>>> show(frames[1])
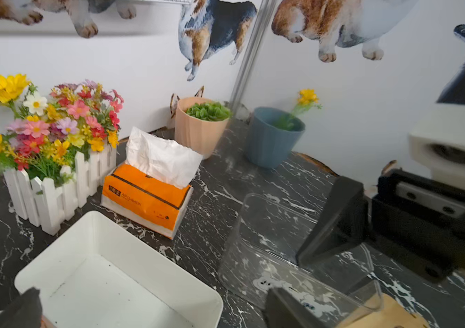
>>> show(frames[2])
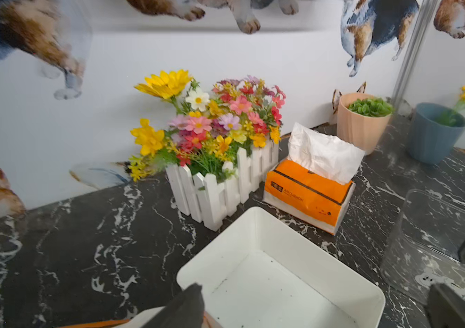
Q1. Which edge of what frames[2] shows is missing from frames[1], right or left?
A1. Left

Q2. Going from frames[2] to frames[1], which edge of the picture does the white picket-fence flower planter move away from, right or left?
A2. Right

